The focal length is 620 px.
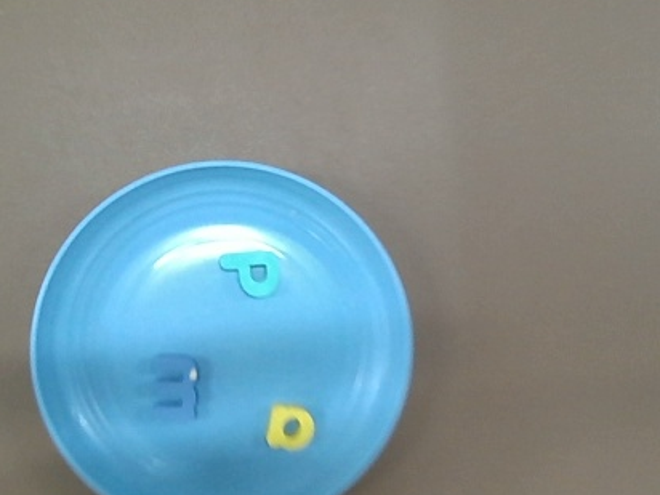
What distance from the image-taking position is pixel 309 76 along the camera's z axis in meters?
0.35

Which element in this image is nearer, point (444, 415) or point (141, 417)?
point (141, 417)

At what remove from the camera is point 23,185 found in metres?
0.32

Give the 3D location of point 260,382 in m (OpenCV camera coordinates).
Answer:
(-0.039, 0.075, 0.338)

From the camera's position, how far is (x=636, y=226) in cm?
38.7

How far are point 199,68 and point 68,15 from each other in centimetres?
7.3

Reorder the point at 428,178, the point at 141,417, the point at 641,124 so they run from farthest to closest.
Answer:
the point at 641,124
the point at 428,178
the point at 141,417

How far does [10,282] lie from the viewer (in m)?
0.32

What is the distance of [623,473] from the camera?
0.39 meters

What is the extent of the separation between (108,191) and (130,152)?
0.079 feet

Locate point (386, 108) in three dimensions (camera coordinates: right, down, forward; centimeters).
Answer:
(3.1, -7.7, 35.7)

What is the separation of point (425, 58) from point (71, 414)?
0.897ft

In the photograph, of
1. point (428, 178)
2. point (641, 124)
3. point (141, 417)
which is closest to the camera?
point (141, 417)

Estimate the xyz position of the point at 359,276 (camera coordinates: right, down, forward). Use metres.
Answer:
(0.016, 0.016, 0.341)

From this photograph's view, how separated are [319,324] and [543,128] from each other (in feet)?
0.57

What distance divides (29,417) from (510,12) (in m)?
0.35

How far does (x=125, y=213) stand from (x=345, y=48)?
5.92 inches

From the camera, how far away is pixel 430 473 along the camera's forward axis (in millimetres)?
366

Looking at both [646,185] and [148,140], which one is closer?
[148,140]

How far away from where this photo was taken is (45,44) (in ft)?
1.06

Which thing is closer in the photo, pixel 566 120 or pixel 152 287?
pixel 152 287

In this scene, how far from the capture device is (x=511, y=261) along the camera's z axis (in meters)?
0.37

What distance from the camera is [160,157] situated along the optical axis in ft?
1.10
